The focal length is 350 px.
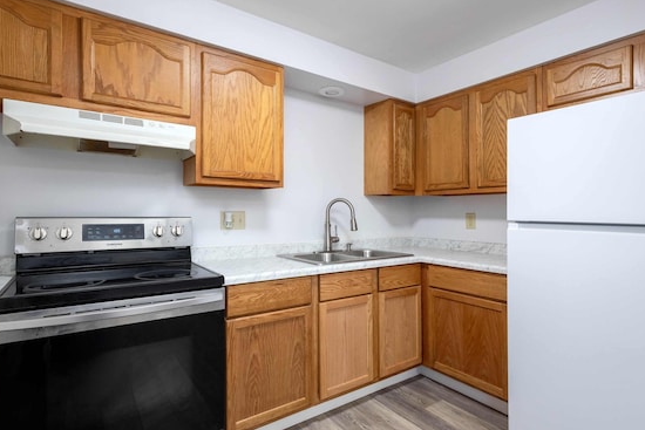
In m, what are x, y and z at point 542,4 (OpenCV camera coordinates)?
(1.20, -1.15, 1.88)

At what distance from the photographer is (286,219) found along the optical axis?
2473mm

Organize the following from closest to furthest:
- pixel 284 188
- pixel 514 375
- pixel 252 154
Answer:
pixel 514 375 < pixel 252 154 < pixel 284 188

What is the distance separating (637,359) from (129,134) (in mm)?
2218

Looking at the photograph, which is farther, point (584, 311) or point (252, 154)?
point (252, 154)

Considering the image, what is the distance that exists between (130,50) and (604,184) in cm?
212

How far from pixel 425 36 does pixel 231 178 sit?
1548 millimetres

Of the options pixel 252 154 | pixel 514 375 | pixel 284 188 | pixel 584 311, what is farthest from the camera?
pixel 284 188

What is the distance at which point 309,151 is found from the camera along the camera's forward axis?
2.59m

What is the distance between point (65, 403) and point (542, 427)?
6.34 ft

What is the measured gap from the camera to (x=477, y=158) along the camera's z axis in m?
2.38

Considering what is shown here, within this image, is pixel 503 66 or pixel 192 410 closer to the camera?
pixel 192 410

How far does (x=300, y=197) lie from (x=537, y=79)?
168cm

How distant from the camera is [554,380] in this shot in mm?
1507

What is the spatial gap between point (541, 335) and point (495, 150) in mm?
1215

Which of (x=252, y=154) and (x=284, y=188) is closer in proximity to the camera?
(x=252, y=154)

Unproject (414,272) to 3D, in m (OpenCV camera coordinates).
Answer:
(0.63, 0.39, 2.38)

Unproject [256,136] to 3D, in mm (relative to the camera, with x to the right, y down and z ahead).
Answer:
(-376, -448, 2006)

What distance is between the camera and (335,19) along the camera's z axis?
205 cm

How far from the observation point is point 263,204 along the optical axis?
2.38m

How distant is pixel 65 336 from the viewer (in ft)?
4.14

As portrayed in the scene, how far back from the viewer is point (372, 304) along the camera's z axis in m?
2.17

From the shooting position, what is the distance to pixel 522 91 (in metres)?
2.17
